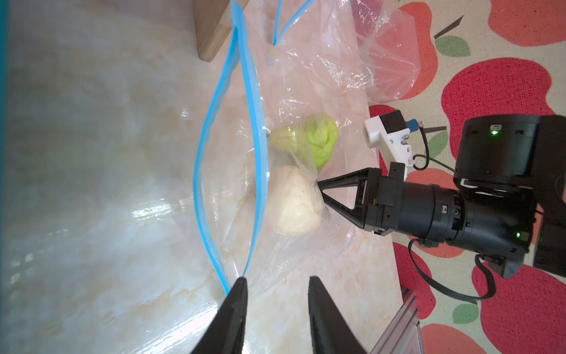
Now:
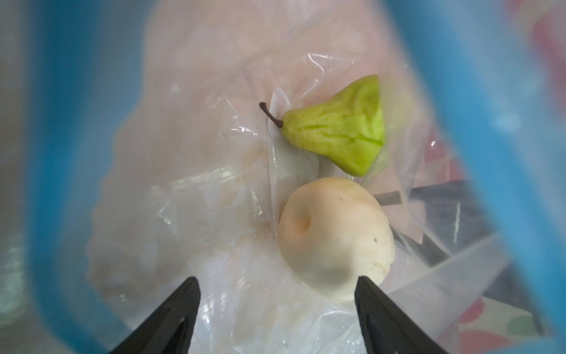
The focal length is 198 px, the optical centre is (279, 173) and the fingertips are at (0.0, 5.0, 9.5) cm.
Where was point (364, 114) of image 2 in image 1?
[310, 131]
